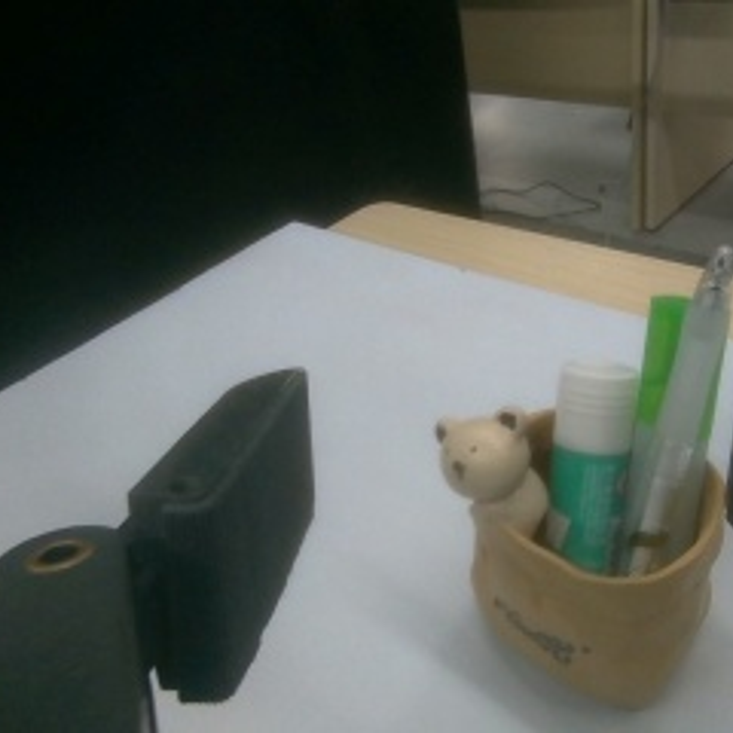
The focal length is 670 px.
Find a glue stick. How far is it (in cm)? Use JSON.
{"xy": [597, 383], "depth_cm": 20.7}
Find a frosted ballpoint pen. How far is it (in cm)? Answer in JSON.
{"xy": [661, 520], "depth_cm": 20.0}
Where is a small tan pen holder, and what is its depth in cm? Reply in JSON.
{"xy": [603, 630], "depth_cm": 19.9}
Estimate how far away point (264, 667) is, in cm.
25.9
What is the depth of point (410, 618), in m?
0.267
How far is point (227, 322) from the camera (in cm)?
47.0
